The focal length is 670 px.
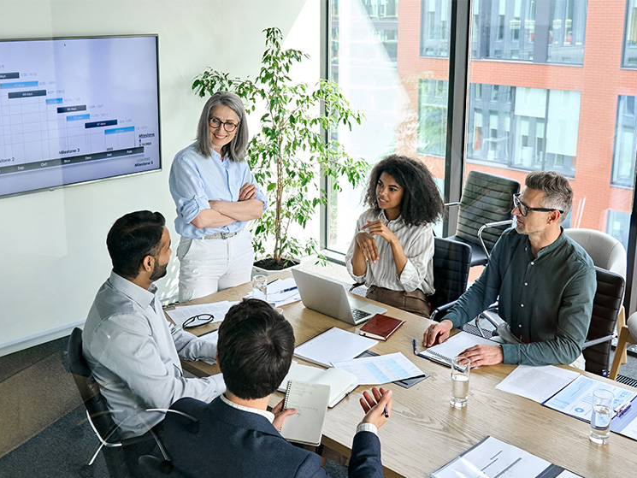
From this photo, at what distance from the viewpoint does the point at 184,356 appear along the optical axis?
8.59ft

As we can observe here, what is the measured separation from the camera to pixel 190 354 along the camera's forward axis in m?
2.61

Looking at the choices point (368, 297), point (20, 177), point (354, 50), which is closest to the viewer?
point (368, 297)

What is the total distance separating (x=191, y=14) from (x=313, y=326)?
2918 millimetres

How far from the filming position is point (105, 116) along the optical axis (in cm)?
445

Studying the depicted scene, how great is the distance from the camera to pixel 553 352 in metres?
2.51

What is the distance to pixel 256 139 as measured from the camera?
17.0ft

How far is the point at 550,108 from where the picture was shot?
4.62 m

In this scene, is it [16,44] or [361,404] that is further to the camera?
[16,44]

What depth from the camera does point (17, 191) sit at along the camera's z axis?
4.06 m

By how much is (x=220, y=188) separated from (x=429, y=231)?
3.92 feet

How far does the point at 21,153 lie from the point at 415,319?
261 cm

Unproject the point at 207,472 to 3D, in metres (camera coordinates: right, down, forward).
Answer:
(-0.27, 0.56, 1.62)

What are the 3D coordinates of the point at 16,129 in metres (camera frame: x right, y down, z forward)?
(-1.79, -0.65, 3.99)

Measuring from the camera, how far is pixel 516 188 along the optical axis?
182 inches

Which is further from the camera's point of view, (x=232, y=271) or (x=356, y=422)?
(x=232, y=271)

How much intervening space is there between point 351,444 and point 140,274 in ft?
3.10

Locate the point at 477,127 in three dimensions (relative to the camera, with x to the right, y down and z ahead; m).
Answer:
(1.20, -0.84, 5.08)

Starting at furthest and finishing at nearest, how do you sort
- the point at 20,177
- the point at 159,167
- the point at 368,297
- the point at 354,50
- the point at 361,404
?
the point at 354,50, the point at 159,167, the point at 20,177, the point at 368,297, the point at 361,404

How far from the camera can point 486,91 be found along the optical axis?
16.3ft

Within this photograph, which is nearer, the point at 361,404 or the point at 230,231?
the point at 361,404

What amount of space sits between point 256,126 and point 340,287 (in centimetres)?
296

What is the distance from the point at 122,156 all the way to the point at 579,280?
3162mm
